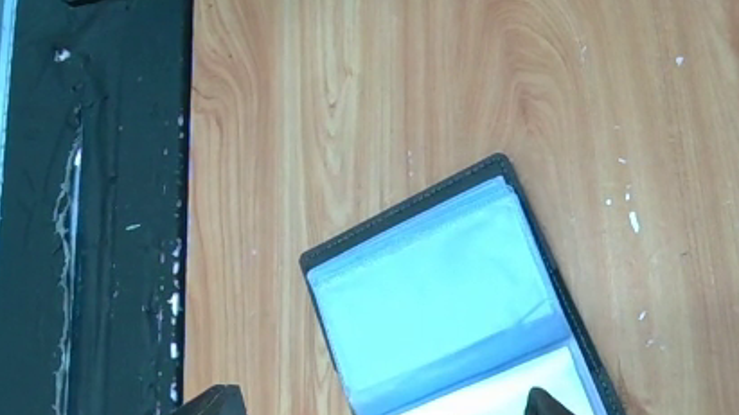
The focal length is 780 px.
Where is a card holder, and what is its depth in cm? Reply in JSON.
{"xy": [364, 245], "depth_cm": 33.6}
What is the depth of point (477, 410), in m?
0.305
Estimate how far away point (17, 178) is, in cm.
42.7
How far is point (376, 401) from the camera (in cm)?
32.1
